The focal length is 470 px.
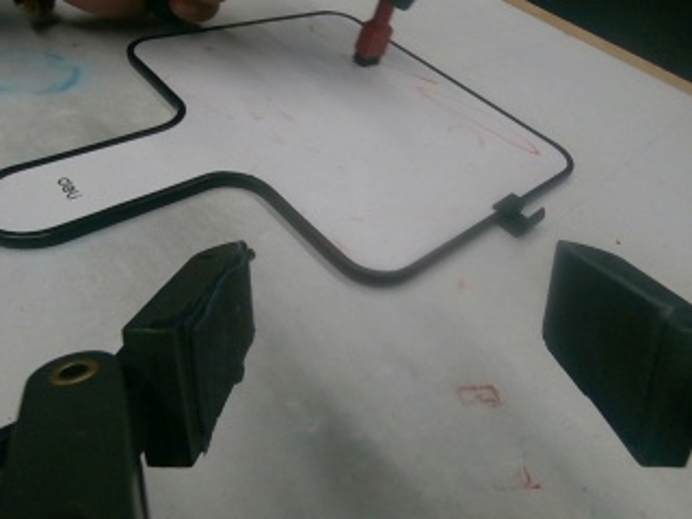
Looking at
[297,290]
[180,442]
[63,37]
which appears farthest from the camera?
[63,37]

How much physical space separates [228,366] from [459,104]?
0.757ft

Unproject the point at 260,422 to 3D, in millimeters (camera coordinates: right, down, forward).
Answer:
(-24, 46, 133)

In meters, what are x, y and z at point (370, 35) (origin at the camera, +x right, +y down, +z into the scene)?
(0.014, -0.127, 0.266)

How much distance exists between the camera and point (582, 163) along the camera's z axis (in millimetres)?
258

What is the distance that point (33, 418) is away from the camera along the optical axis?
0.191ft

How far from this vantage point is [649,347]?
7.2 cm

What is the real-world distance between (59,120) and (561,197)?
236 mm

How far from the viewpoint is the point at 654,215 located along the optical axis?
0.772 ft

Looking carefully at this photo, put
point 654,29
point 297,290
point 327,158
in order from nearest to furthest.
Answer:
point 297,290
point 327,158
point 654,29

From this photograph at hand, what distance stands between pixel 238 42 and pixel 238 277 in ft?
0.76

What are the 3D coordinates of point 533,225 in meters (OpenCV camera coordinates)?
(0.084, -0.015, 0.207)

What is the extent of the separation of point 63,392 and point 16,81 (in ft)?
0.73

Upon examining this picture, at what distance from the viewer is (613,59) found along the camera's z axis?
378 mm

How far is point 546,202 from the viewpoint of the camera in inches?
8.92

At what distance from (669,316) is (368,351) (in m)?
0.10

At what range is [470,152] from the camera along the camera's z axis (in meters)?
0.24

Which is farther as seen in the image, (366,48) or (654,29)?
(654,29)

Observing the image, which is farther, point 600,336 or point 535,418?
point 535,418

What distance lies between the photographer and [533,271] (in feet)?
0.63

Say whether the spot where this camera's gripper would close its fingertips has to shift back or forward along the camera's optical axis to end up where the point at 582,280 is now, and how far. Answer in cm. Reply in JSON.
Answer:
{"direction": "back", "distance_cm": 2.4}

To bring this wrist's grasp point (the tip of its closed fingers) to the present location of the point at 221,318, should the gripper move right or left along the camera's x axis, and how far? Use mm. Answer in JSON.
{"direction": "left", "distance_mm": 34}

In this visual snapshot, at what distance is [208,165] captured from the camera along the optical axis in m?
0.20

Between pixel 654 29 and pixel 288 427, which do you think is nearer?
pixel 288 427

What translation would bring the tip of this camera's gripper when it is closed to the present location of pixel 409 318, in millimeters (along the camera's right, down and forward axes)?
(10, 15, 54)

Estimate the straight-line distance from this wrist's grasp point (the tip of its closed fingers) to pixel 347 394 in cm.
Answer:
4.8

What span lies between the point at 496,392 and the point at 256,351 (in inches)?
3.08
